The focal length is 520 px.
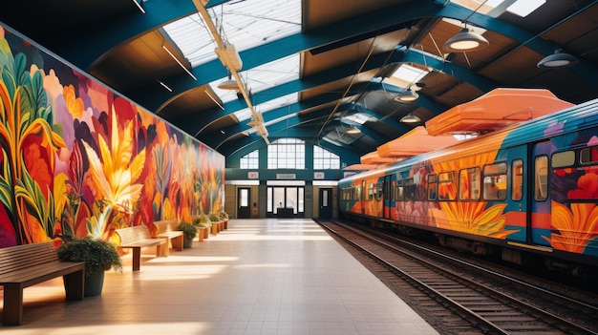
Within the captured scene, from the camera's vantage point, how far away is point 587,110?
7.22m

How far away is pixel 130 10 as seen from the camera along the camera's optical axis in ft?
35.1

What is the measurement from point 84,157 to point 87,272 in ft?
8.24

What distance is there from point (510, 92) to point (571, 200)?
14.2ft

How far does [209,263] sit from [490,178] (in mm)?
6008

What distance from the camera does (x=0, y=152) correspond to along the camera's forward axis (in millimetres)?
6395

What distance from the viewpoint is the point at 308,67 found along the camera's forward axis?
19109mm

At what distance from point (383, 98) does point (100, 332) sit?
23.1 meters

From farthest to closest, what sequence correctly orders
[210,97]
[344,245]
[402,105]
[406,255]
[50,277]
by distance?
[402,105], [210,97], [344,245], [406,255], [50,277]

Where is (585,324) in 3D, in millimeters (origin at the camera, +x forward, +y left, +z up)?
(6047, -3325, -1821)

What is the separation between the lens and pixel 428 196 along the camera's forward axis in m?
14.4

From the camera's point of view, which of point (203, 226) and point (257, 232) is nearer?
point (203, 226)

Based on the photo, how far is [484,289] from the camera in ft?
26.6

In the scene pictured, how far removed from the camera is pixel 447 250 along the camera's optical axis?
1464 centimetres

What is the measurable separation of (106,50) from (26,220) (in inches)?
189

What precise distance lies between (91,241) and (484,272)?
692 centimetres

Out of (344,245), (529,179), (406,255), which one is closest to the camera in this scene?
(529,179)

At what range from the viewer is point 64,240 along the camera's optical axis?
8047 millimetres

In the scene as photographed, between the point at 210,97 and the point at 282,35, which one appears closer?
the point at 282,35

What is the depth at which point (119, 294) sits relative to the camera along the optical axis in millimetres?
7379

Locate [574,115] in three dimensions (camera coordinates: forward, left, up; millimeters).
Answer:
(7512, -3979, 745)

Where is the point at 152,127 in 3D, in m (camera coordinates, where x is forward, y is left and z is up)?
(13.02, 3.67, 1.00)

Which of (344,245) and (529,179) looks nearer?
(529,179)
